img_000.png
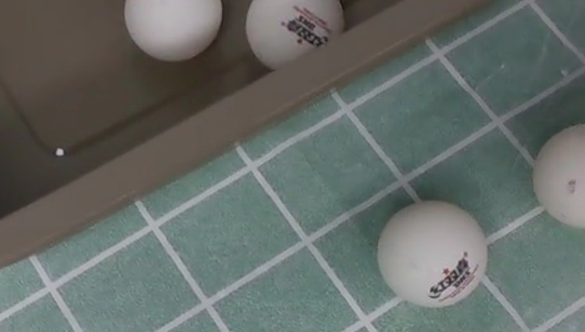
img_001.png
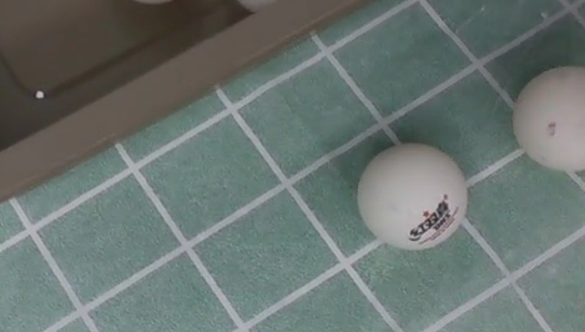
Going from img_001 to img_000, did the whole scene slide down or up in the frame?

down

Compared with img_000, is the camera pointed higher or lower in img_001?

lower

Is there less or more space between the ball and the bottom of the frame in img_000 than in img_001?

less

